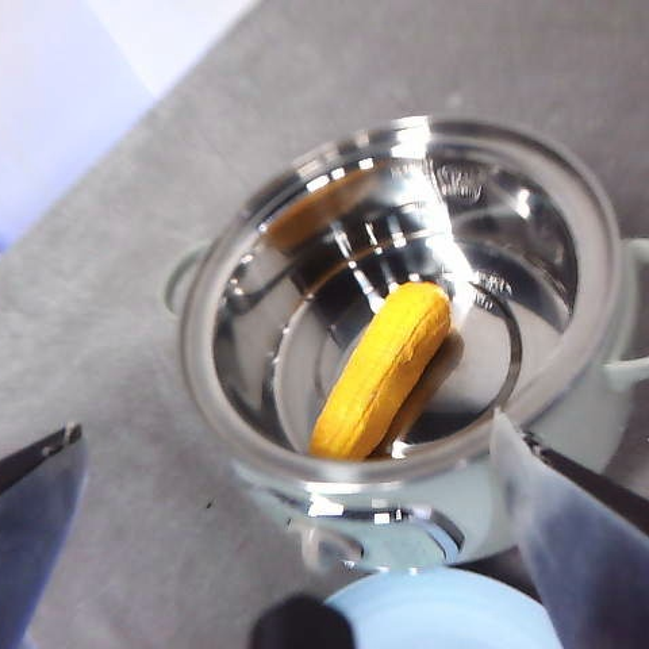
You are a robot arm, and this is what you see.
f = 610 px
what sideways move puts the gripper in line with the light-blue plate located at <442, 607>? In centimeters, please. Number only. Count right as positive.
8.2
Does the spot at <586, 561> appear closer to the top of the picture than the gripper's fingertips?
No.
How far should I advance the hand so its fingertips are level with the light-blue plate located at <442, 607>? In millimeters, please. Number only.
140
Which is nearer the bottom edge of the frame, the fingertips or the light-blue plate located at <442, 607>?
The light-blue plate located at <442, 607>.
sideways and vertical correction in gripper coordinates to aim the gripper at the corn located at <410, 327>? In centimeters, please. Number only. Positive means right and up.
6.7, -5.7
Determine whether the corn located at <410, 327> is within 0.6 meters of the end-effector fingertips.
Yes.
